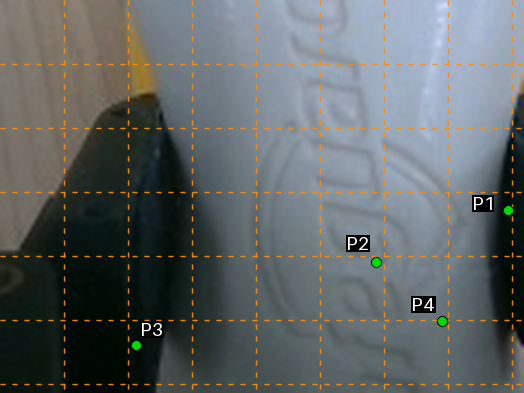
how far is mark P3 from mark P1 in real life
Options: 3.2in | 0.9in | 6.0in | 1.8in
1.8in
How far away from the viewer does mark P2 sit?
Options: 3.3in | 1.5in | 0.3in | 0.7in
3.3in
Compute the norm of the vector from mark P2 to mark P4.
0.4in
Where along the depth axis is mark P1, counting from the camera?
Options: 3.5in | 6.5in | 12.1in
3.5in
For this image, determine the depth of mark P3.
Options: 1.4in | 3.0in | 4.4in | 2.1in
3.0in
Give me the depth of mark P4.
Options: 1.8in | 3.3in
3.3in
